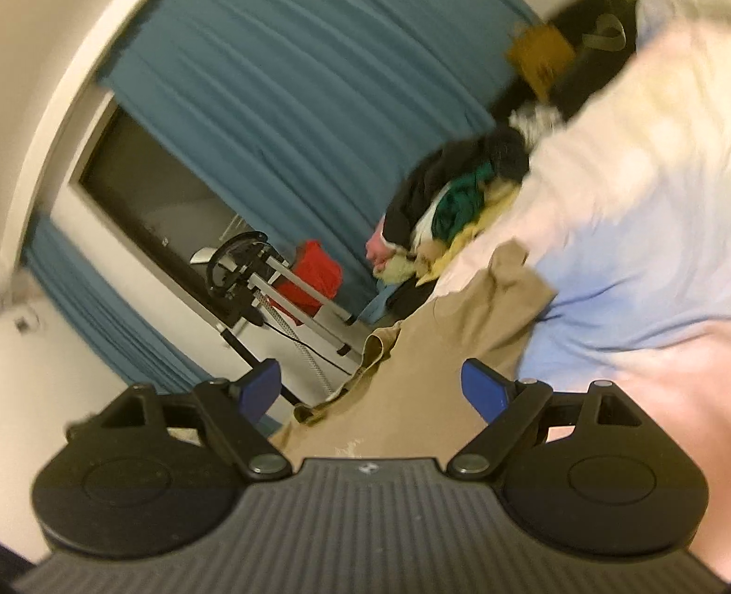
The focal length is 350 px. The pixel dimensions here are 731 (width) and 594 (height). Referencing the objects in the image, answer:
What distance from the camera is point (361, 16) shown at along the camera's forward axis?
3.856 ft

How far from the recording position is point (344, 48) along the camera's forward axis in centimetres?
124.1

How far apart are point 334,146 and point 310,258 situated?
54.8 cm

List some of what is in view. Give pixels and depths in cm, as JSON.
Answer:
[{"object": "T-shirt", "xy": [440, 380], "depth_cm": 39.1}]

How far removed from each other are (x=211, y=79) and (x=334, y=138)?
0.673 metres

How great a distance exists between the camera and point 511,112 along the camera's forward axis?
1.295m

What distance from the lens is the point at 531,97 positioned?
1.250m

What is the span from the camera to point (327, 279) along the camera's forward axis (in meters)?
1.249

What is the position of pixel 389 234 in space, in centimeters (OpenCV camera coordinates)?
(8.0, -21.4, 116.6)

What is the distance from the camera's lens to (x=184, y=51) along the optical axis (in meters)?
1.189

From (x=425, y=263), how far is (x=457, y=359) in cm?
81.3

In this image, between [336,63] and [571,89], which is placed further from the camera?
[336,63]

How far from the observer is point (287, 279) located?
4.235 feet

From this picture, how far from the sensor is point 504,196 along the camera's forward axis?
3.297 feet

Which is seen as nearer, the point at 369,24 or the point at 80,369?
the point at 369,24

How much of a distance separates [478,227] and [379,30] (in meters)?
1.022

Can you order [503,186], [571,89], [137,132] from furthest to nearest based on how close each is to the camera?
[137,132] → [503,186] → [571,89]

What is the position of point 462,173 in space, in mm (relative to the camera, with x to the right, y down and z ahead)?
(317, -403, 1058)
